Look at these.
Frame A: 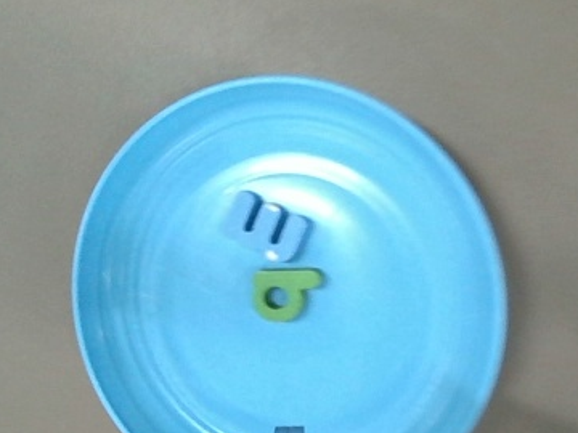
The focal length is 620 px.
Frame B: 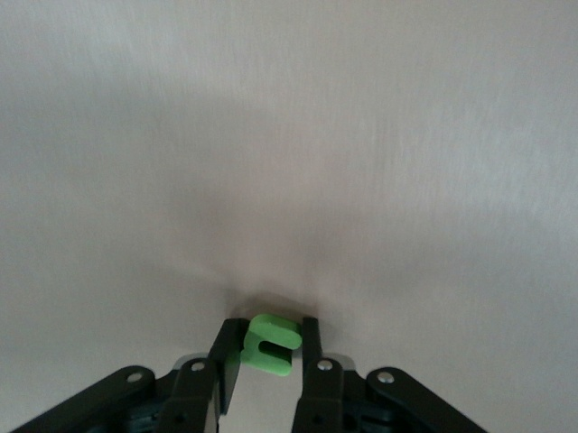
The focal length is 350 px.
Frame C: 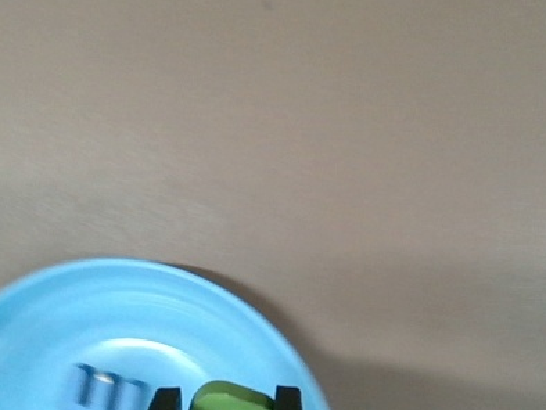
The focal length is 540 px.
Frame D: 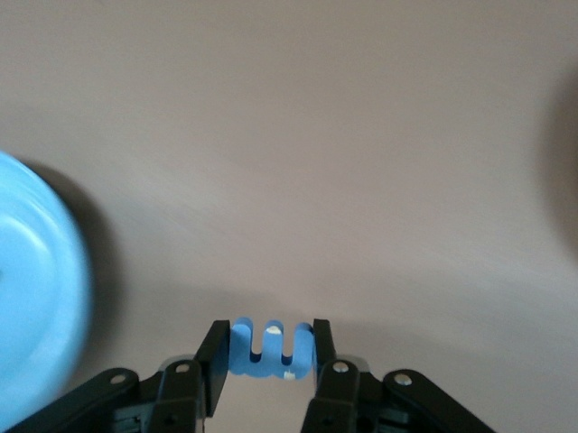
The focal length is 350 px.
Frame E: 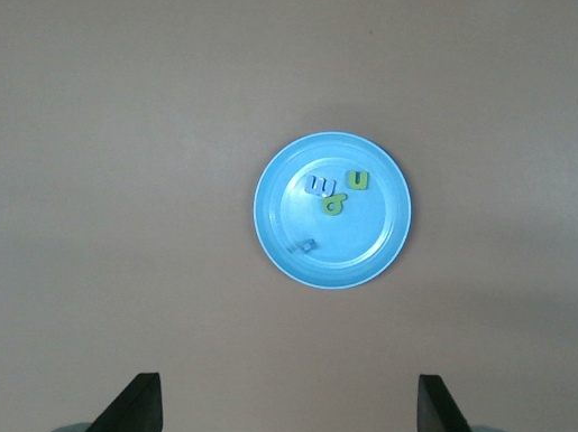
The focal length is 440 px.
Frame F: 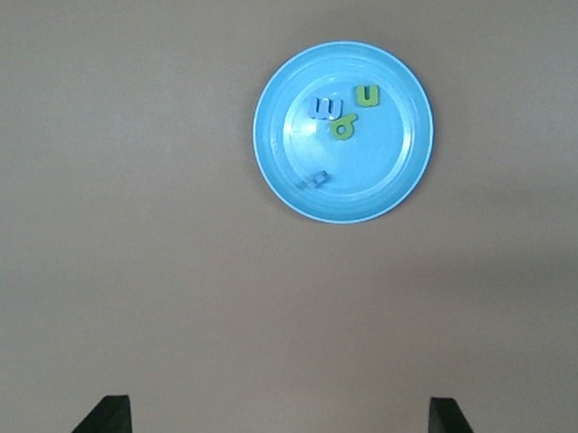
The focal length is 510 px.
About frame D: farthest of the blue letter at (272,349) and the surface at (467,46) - the surface at (467,46)
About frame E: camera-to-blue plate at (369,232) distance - 0.556 m
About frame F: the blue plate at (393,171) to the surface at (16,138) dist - 0.459 m
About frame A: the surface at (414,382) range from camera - 0.268 m
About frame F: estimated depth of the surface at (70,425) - 0.679 m
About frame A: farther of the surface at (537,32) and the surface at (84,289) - the surface at (84,289)
